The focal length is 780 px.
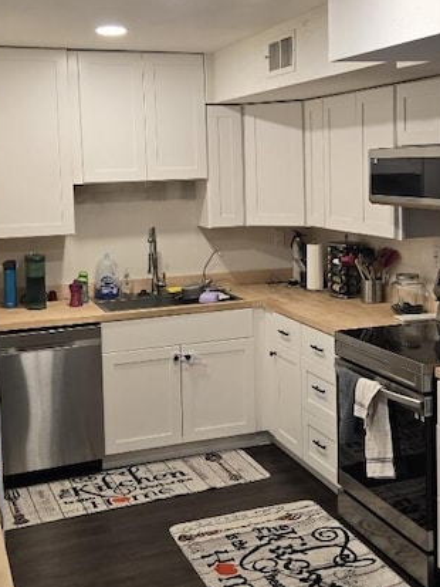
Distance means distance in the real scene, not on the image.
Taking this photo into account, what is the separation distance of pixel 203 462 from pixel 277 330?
2.82 feet

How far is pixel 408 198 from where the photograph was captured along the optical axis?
3.23 m

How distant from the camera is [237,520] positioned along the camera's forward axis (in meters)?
3.70

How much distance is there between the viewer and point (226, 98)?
4.50 metres

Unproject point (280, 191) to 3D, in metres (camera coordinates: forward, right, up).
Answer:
(4.66, 0.36, 0.62)

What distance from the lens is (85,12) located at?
3.37 m

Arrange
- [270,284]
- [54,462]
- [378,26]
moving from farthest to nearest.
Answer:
1. [270,284]
2. [54,462]
3. [378,26]

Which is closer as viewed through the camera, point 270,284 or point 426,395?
point 426,395

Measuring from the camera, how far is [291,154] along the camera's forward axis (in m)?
4.60

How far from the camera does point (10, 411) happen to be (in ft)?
13.4

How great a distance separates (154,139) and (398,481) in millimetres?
2460

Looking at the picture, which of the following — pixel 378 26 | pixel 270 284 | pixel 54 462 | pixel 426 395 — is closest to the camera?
pixel 378 26

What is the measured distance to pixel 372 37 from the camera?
2322 mm

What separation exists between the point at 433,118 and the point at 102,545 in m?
2.32

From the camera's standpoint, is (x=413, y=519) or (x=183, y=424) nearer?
(x=413, y=519)

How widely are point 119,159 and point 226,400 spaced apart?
1517mm

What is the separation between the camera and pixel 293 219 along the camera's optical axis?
4615 mm

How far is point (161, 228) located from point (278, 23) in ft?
5.57

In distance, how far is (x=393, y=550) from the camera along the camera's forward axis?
323cm

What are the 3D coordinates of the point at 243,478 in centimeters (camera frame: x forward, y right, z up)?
(421, 12, -97)

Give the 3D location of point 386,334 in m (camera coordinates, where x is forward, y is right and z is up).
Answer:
(3.41, 0.72, -0.18)

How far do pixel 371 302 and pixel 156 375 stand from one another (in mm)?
1238

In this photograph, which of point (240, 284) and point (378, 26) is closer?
point (378, 26)
